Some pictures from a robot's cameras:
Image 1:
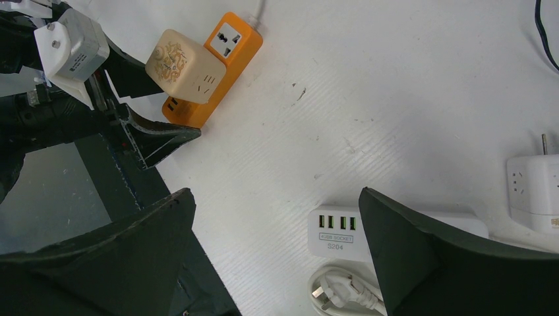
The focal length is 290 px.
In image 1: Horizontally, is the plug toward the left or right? Left
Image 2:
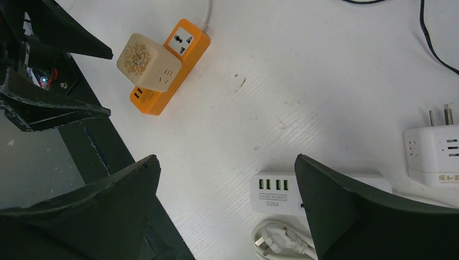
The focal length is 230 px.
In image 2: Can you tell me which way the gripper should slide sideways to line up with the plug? Left
